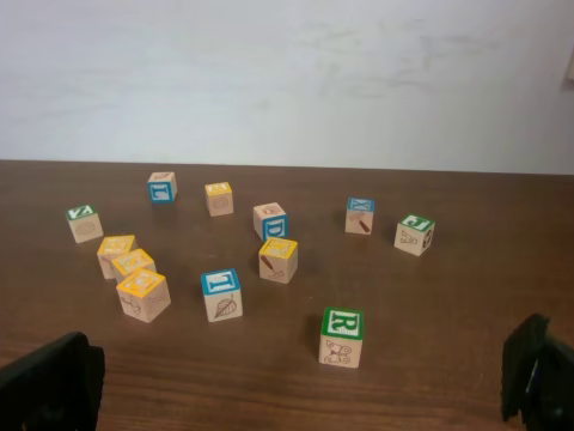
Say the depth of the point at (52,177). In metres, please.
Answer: It's roughly 0.60 m from the lens.
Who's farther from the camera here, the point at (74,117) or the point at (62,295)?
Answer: I'd go with the point at (74,117).
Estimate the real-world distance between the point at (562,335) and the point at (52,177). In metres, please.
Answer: Straight line: 0.67 m.
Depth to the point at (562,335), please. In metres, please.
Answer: Roughly 0.32 m.
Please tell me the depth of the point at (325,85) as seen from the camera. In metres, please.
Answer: Roughly 0.56 m.
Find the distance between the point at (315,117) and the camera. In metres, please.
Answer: I'd say 0.58 m.
